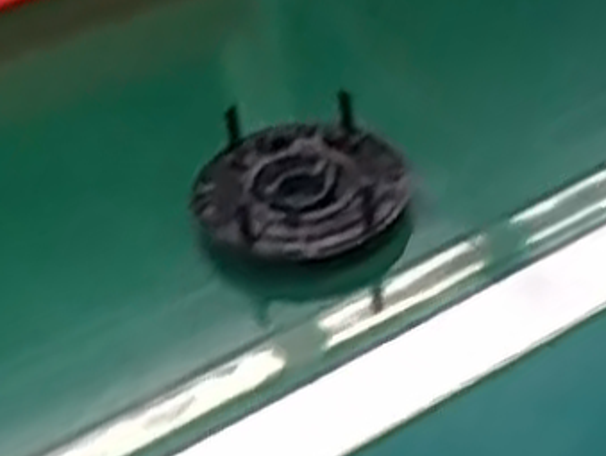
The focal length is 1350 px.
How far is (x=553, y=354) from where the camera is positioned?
0.581 m

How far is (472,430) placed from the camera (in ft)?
1.848

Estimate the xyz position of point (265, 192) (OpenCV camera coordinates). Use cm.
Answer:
(-1.8, -1.7, 64.5)

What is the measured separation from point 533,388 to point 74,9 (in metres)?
0.418

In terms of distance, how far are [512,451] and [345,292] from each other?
0.361 ft

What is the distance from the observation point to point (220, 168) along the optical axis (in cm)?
65.4

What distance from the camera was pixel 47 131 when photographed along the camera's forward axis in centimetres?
83.7

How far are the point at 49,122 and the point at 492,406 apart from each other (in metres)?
0.386

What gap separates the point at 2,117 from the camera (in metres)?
0.826

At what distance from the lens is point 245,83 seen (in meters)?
0.951

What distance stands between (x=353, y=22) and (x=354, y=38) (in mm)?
14

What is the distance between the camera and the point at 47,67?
84.1cm

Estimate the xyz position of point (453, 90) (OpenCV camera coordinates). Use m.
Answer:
(0.130, -0.119, 1.162)

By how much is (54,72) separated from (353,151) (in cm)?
26.0

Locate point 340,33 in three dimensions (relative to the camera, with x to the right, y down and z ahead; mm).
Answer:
(34, -175, 1207)

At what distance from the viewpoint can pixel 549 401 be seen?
0.576 metres

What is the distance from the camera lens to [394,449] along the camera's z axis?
0.551 m

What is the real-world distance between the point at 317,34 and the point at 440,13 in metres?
0.176
